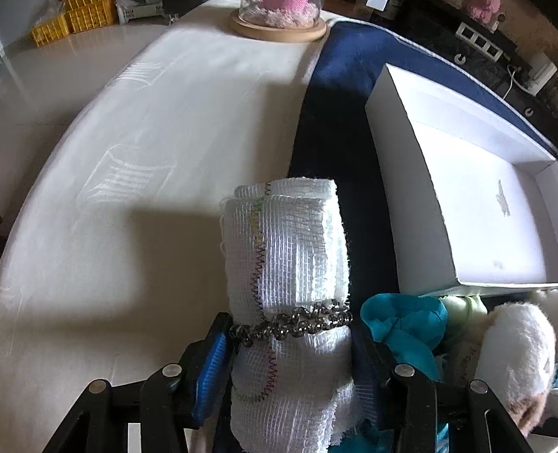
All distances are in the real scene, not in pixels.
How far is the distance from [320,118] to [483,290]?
0.532 ft

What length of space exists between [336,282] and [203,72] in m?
0.222

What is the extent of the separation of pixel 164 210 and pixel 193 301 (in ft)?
0.193

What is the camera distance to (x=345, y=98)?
20.7 cm

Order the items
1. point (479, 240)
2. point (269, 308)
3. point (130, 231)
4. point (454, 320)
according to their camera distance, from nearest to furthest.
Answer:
point (269, 308)
point (454, 320)
point (130, 231)
point (479, 240)

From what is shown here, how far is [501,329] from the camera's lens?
8.5cm

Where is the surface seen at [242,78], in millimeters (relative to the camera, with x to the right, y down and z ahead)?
(-33, -133, 209)

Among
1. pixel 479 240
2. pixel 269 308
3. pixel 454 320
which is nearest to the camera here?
pixel 269 308

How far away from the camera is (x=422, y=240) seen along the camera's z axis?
0.408 feet

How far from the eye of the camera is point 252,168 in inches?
6.64

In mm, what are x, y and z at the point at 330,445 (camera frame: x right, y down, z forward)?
(20, 88, 78)

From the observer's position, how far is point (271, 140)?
0.180m

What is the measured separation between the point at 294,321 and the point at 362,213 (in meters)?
0.097

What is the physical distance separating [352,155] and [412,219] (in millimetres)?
67

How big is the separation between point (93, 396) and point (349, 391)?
0.090 meters

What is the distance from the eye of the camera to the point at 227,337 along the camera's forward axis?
0.094m

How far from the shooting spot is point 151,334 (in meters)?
0.120

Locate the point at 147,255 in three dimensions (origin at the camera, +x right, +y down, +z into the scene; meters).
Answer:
(-0.075, 0.015, 0.138)

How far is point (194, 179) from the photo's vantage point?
161 mm

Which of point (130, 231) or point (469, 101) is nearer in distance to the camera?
point (130, 231)

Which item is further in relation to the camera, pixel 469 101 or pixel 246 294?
pixel 469 101

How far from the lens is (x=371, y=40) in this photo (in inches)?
10.91

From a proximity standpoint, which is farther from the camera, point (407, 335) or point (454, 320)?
point (454, 320)
